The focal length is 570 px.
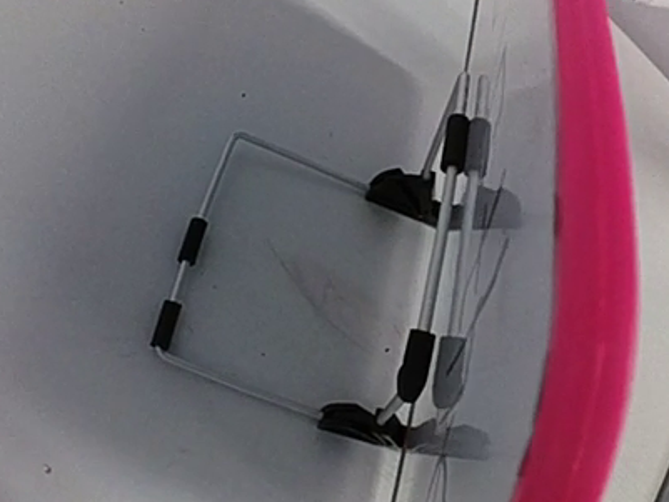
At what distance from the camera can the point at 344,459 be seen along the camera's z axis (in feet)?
0.993

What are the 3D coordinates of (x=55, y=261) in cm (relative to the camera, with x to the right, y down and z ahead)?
(-15.7, 0.5, 29.5)

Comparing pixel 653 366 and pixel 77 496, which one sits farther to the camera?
pixel 653 366

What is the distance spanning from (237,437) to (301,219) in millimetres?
141

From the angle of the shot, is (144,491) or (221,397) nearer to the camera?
(144,491)

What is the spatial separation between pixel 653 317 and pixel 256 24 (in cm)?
41.2

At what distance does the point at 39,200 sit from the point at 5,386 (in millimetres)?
111

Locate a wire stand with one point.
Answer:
(214, 292)

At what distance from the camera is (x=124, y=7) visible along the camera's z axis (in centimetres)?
38.5

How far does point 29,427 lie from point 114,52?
25.7 centimetres

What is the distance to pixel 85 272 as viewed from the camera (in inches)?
11.74

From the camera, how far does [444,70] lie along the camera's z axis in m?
0.466

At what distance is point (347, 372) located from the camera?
0.326 m

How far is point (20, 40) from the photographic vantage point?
34.4 cm

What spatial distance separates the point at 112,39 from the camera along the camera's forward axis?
0.370 meters

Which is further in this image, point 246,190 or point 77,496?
point 246,190

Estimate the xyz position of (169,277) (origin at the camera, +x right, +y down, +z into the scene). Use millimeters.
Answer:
(-94, 15, 314)

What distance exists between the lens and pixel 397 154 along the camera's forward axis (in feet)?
1.339
